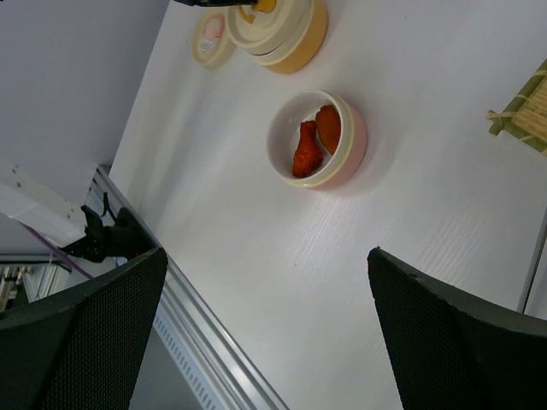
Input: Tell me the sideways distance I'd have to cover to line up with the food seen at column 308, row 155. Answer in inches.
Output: right: 1.8
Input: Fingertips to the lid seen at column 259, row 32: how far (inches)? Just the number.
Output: 14.3
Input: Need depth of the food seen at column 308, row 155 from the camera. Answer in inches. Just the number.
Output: 15.4
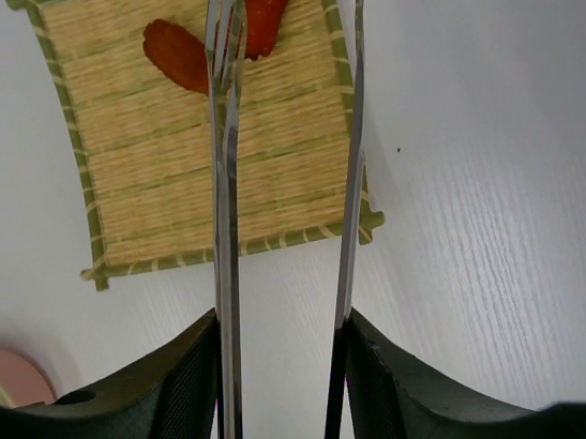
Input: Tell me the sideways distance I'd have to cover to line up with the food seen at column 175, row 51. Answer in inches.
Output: left: 2.8
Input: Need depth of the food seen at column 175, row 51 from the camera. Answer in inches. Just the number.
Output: 10.7
